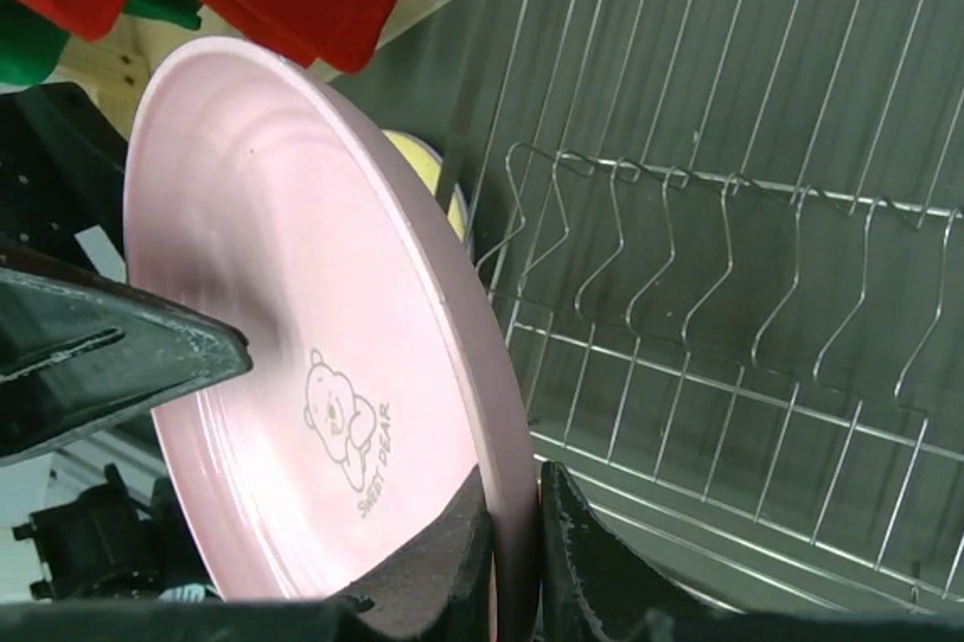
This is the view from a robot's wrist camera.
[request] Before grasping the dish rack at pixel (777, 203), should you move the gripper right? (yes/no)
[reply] yes
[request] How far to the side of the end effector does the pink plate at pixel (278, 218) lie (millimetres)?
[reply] left: 69 mm
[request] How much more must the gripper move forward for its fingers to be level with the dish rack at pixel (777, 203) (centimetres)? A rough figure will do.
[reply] about 23 cm
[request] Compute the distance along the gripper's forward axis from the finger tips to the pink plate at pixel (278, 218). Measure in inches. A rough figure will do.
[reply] about 3 in
